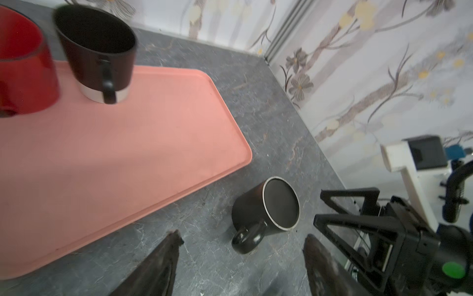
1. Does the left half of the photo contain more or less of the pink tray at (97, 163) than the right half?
more
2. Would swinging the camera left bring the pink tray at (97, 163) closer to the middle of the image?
yes
